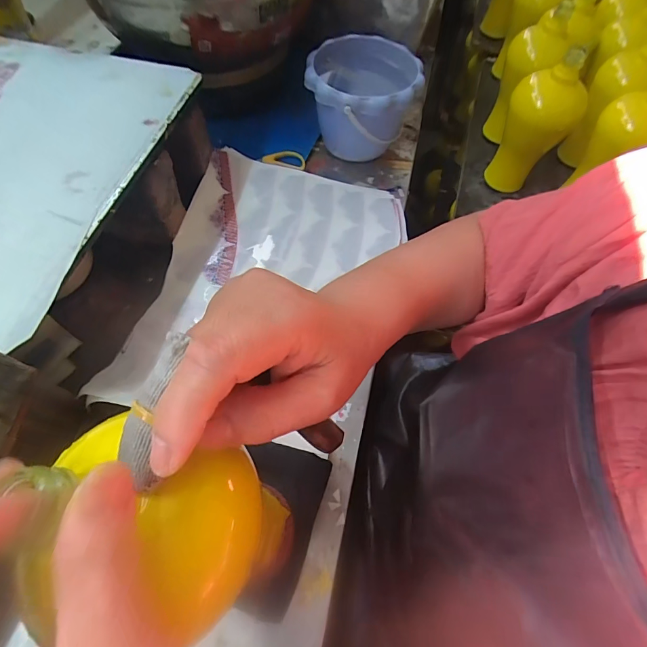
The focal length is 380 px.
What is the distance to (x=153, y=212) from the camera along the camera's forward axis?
0.43 m

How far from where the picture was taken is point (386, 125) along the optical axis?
0.52 metres

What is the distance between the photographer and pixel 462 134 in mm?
1142

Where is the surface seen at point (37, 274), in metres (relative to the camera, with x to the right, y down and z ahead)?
(-0.235, -0.040, 0.314)

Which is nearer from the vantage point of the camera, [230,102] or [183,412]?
[183,412]

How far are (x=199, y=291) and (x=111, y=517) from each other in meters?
0.36

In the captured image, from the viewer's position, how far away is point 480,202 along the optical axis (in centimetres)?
67.6

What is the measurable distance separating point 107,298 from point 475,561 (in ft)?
1.42

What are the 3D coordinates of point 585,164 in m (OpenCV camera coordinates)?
(0.411, -0.249, 0.598)

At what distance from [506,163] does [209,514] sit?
2.201ft

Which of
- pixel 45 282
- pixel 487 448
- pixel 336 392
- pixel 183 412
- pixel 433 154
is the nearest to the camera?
pixel 183 412

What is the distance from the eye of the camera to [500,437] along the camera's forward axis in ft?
0.72

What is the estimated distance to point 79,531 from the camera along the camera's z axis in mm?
112

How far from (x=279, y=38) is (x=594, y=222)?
48.1 centimetres

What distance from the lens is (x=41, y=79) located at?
0.43m

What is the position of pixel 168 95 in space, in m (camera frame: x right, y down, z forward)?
(-0.172, -0.252, 0.423)

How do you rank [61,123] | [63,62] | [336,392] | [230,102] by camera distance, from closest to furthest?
[336,392]
[61,123]
[63,62]
[230,102]

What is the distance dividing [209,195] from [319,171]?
0.17 metres

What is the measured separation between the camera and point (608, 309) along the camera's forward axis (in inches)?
7.72

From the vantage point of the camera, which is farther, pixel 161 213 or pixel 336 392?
pixel 161 213

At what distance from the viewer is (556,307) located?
249mm

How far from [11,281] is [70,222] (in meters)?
0.07

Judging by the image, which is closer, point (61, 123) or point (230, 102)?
point (61, 123)
